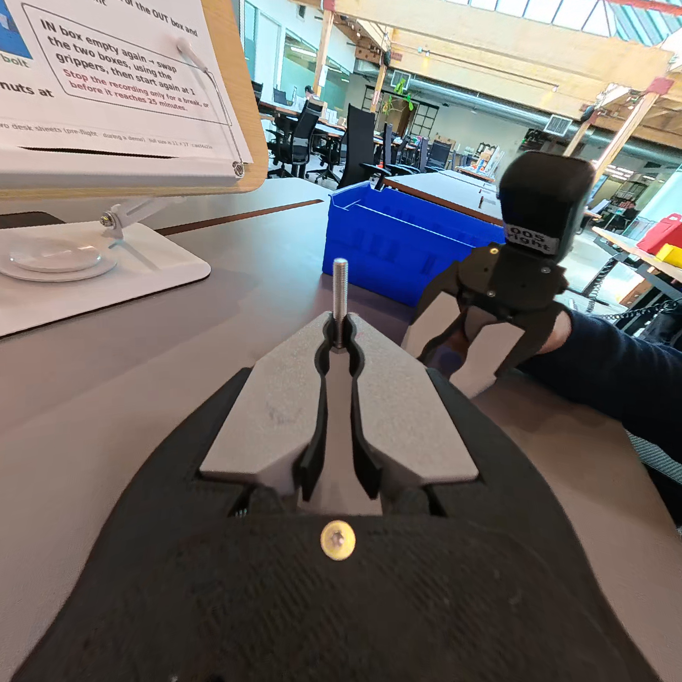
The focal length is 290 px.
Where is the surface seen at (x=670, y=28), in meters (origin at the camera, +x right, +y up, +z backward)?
(4.964, 4.707, -4.306)

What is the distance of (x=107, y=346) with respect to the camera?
0.705 ft

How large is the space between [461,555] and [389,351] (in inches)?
2.52

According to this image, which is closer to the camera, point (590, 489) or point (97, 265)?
point (590, 489)

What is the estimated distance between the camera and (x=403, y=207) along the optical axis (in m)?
0.505

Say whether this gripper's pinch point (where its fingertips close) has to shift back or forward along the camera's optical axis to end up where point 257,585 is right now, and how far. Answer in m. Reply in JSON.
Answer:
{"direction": "back", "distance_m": 0.108}

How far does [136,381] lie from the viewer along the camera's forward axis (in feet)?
0.651

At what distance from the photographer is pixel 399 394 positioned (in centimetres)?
8.5

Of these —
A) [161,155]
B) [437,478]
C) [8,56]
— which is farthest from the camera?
[161,155]

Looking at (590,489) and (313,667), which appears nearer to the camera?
(313,667)

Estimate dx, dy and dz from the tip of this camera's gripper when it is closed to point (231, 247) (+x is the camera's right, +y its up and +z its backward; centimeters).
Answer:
(-15.3, 11.6, -24.6)

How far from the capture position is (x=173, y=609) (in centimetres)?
4.2

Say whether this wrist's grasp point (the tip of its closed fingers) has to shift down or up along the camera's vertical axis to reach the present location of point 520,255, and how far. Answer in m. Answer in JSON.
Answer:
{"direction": "up", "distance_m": 0.053}

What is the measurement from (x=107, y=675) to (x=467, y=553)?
0.053 m

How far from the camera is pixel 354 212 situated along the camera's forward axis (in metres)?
0.342

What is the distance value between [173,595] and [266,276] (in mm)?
347

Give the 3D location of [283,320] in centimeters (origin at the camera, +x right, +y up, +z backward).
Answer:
(-5.9, 2.1, -29.6)

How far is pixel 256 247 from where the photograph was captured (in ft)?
1.369

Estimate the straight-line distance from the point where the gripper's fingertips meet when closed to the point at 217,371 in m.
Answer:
0.125

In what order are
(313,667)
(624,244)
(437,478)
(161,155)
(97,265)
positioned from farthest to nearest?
(624,244)
(97,265)
(161,155)
(437,478)
(313,667)

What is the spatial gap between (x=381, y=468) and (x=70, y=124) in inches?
9.60

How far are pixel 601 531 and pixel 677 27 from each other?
7.862m

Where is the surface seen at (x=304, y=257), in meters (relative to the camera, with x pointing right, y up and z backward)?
(-0.055, 0.127, -0.435)

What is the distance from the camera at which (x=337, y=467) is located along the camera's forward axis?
0.616 feet

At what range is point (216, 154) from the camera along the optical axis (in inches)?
9.57

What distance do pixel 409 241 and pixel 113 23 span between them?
11.39 inches

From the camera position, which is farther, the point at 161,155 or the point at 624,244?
the point at 624,244
